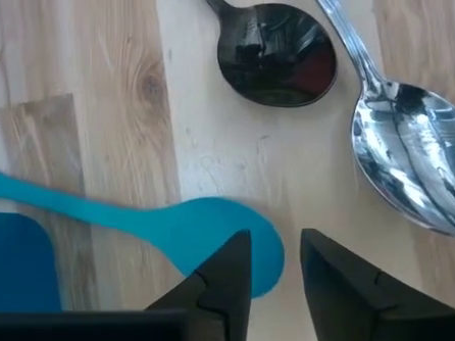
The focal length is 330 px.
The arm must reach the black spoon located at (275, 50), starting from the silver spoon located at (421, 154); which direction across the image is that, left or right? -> left
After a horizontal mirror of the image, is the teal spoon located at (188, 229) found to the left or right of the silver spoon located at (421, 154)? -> right
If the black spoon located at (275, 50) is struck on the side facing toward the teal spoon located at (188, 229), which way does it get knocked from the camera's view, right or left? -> right
